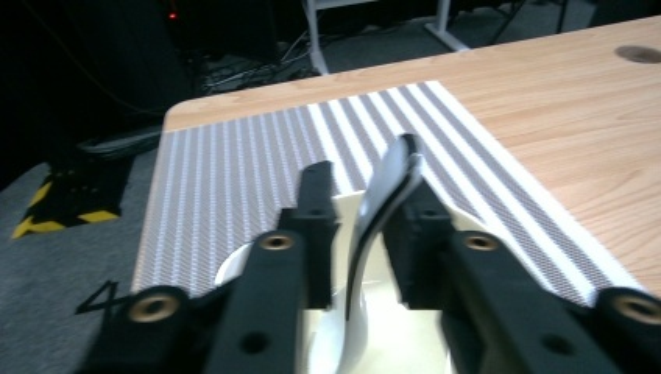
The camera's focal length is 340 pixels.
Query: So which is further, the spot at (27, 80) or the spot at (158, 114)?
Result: The spot at (158, 114).
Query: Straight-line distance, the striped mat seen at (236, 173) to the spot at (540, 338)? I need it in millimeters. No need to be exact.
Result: Roughly 274 mm.
